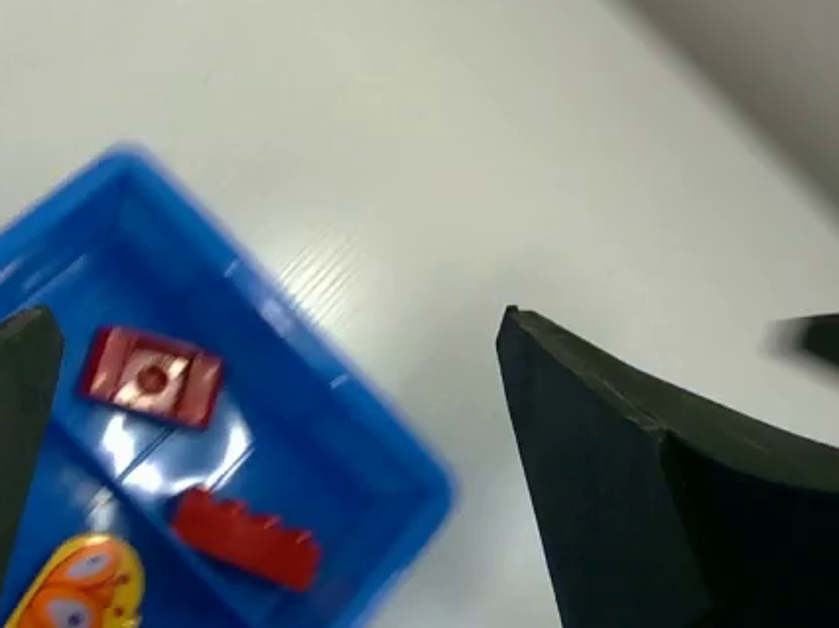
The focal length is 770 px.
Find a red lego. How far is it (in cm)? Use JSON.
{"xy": [217, 526], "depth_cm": 31.5}
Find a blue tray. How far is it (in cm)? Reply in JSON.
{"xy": [300, 441], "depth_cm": 36.2}
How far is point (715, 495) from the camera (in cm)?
7.2
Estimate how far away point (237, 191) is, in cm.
39.8
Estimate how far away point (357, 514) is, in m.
0.35
